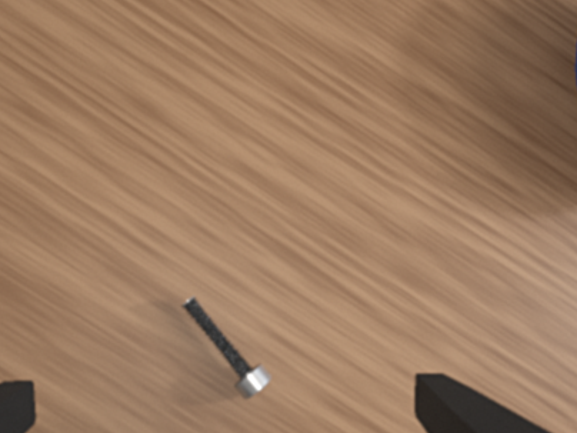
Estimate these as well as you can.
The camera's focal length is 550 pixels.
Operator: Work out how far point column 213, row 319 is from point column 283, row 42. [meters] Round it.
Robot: Roughly 0.11 meters.
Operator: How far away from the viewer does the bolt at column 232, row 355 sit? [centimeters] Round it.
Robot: Looks like 17 centimeters.
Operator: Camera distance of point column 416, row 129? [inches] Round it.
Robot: About 9 inches.
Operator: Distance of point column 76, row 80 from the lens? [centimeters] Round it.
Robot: Roughly 19 centimeters.
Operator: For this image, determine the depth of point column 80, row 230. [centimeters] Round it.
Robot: 18 centimeters from the camera.
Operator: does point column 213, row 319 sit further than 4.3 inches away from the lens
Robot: Yes
